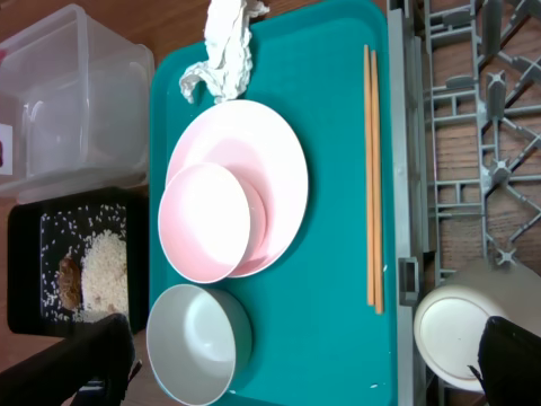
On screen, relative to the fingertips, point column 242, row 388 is lower.
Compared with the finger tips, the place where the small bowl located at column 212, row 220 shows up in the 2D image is higher.
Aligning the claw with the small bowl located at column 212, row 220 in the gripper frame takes 11 centimeters to the left and 12 centimeters down.
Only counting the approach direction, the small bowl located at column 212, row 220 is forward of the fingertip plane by 30 centimeters.
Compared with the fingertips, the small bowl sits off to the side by 11 centimeters to the left.
